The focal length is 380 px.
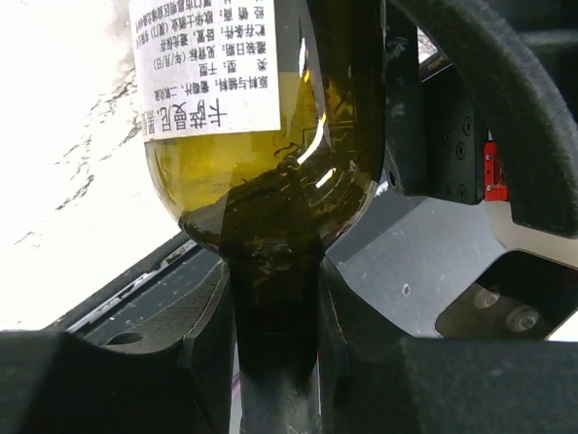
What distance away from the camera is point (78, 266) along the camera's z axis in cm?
25.4

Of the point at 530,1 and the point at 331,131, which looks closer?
the point at 530,1

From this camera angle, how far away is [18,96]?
18.6 cm

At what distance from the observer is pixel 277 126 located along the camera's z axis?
0.091m

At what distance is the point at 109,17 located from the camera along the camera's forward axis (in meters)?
0.183

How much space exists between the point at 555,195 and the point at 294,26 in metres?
0.064

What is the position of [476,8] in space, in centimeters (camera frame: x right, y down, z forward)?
(3.2, -3.6, 6.5)

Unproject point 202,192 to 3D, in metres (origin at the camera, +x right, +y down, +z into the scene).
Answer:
(-0.022, -0.006, 0.099)

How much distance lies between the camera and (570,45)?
0.237ft

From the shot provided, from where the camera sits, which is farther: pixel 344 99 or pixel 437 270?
pixel 437 270

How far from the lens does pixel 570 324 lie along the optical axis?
0.101 meters

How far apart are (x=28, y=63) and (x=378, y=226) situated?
0.977 ft

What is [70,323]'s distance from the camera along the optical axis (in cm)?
27.9

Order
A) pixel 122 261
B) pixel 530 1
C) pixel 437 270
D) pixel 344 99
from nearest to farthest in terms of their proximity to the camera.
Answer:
pixel 530 1 → pixel 344 99 → pixel 122 261 → pixel 437 270

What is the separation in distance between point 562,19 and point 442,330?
10.3 centimetres

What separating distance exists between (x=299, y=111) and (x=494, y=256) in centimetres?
54.3

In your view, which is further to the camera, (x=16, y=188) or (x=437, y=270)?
(x=437, y=270)

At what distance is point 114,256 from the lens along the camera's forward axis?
0.263m

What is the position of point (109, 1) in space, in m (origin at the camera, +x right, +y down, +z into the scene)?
(-0.085, -0.102, 0.179)

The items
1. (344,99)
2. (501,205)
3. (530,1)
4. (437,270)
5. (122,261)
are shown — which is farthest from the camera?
(437,270)

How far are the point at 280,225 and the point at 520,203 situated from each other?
0.056 metres

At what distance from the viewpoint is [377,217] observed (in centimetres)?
36.6

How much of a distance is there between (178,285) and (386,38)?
0.785ft
